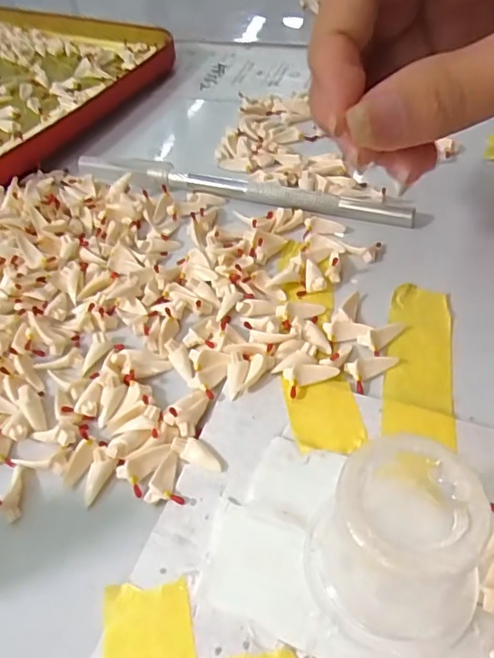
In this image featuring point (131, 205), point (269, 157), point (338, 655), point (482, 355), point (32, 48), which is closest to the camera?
point (338, 655)

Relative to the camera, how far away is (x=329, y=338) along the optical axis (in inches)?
6.91

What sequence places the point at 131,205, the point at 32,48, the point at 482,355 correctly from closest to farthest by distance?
the point at 482,355 < the point at 131,205 < the point at 32,48

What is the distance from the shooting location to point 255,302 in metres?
0.188

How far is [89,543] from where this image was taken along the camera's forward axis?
139 mm

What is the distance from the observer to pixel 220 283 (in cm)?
19.4

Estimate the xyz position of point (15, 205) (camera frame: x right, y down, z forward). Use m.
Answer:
(-0.096, -0.051, 0.225)

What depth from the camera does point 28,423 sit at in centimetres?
16.2

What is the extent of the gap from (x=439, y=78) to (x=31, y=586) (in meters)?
0.165

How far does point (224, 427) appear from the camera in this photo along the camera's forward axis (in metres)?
0.157

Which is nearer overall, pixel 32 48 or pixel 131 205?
pixel 131 205

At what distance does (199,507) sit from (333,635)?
44 millimetres

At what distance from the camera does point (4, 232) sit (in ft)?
0.709

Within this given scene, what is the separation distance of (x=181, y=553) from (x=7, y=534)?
0.048 meters

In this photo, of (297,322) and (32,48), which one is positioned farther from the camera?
(32,48)

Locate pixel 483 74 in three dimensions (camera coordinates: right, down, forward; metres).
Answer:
(0.059, -0.064, 0.135)

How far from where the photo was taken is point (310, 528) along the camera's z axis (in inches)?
5.16

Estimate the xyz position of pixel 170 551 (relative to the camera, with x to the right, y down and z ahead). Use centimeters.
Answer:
(-1.9, 5.5, 13.4)

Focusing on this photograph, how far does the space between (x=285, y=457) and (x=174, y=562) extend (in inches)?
1.49

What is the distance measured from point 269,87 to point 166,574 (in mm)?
262

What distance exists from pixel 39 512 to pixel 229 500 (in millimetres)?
52

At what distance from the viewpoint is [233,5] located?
535mm

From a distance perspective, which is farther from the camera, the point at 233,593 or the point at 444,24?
the point at 444,24
